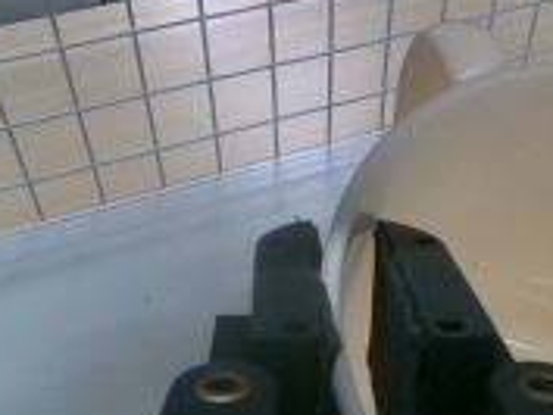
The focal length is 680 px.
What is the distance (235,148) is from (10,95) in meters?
0.14

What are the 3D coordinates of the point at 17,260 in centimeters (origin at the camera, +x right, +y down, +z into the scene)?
(-9.8, 2.0, 25.6)

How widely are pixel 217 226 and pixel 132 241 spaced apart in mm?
33

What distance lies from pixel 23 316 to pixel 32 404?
0.04 metres

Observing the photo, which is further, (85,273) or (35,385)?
(85,273)

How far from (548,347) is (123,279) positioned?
0.15m

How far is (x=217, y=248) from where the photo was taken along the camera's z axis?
0.848ft

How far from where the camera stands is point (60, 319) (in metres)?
0.23

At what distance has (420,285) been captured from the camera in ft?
0.28

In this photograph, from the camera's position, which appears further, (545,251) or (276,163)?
(276,163)

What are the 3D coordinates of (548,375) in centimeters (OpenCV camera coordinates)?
(2.9, 1.8, 7.1)

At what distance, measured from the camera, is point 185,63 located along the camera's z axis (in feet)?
1.27

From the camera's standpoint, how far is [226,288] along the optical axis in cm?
24.3

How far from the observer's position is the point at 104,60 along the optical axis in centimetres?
39.6

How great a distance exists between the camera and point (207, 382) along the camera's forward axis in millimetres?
71

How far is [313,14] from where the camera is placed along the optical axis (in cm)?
42.7

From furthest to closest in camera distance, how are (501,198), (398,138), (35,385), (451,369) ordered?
(35,385) → (501,198) → (398,138) → (451,369)
